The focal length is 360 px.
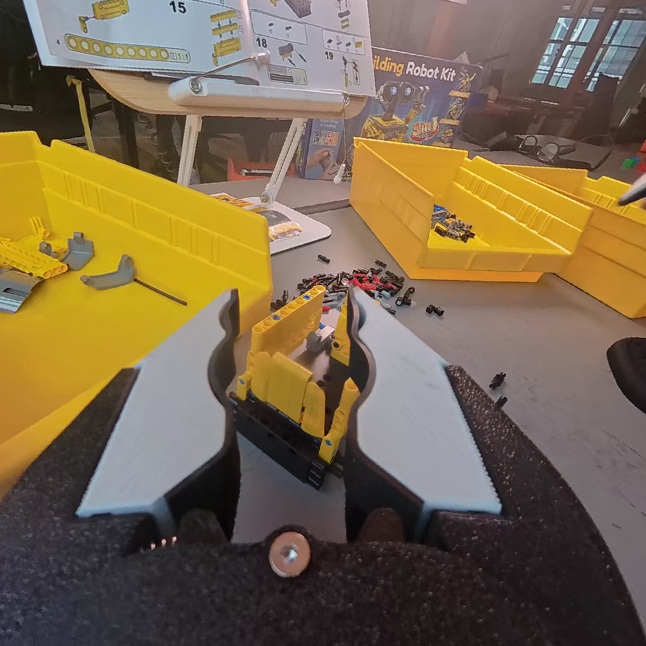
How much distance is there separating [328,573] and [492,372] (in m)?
0.31

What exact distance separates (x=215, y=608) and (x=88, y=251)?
394 mm

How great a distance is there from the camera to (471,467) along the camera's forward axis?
0.07 m

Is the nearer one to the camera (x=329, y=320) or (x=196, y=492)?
(x=196, y=492)

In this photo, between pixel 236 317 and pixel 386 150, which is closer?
pixel 236 317

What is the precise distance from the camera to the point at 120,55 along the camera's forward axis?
0.26 m

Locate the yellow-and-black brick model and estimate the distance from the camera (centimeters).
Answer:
(288,386), 19.0 centimeters

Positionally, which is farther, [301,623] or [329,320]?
[329,320]

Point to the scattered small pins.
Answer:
[357,283]

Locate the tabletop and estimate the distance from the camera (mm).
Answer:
(618,488), 251 mm

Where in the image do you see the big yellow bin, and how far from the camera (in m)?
[150,216], 0.304 m

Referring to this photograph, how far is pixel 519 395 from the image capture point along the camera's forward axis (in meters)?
0.31

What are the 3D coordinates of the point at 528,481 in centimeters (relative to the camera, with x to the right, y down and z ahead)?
(3.8, 3.0, 6.9)

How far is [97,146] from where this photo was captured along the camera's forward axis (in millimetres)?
2689

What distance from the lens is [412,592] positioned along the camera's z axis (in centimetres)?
4.9

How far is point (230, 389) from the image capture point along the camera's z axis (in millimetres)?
251

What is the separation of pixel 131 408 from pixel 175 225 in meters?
0.25

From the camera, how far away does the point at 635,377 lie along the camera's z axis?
33.3cm

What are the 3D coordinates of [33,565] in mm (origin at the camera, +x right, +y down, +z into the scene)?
(-44, 37, 51)

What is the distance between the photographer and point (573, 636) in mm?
49

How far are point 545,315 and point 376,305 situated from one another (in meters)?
0.39
